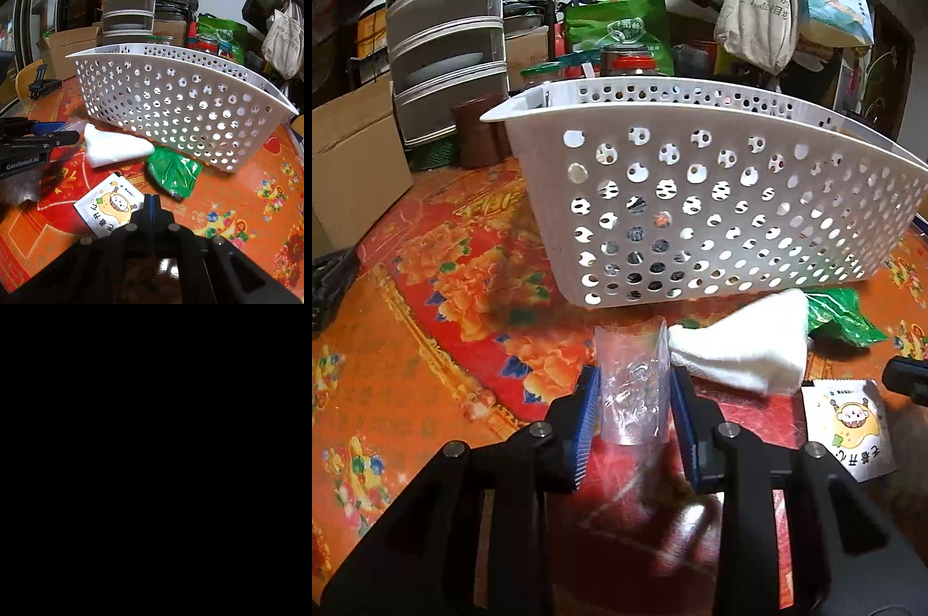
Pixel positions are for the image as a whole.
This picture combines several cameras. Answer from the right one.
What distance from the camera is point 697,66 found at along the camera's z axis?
2.661ft

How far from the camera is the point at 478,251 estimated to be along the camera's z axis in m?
0.233

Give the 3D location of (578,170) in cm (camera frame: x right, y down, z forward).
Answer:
(-1.6, -5.2, 10.1)

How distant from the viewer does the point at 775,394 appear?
14.1 centimetres

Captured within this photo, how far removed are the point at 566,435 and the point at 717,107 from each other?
118mm

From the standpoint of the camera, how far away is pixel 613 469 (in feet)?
0.401

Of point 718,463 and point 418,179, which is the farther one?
point 418,179

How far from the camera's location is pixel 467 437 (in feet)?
0.425

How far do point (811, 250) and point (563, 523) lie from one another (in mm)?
196

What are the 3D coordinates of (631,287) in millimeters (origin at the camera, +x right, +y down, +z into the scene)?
(6, -11, 159)

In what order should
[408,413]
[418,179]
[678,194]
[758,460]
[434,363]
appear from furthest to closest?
[418,179] > [434,363] > [408,413] > [678,194] > [758,460]

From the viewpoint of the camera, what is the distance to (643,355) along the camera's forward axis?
4.89 inches

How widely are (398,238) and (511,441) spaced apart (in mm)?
324

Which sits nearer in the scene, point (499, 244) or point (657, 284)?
point (657, 284)

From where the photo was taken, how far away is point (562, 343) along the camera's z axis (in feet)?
0.559

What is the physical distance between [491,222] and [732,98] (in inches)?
11.20

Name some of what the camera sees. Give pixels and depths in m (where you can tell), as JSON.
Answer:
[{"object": "white perforated basket", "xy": [718, 209], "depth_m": 0.116}, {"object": "folded white cloth", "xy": [741, 346], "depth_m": 0.128}, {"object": "clear soft plastic cup", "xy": [631, 379]}]

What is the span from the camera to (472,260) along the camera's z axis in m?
0.225
